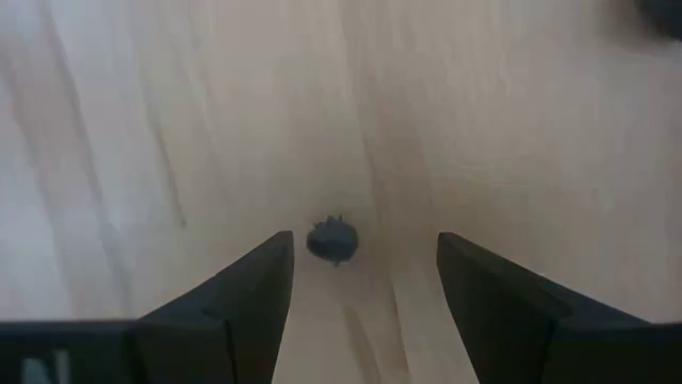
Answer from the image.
In the real scene, pixel (209, 269) and pixel (647, 258) are separated by 13.2 cm, point to point.
Of pixel (595, 307) and pixel (225, 196), the one farther from the camera is pixel (225, 196).
Looking through the camera, pixel (209, 269) is about 11.0 cm away.
Between pixel (647, 258) and pixel (542, 316), the one that lies farther from the camera is pixel (647, 258).
The vector from pixel (542, 316) to pixel (225, 196) has a length of 8.8 cm.
Seen from the camera, pixel (477, 91) lies at a depth of 9.9 cm.
From the viewpoint of this photo, pixel (363, 261) is 10.6 cm away.
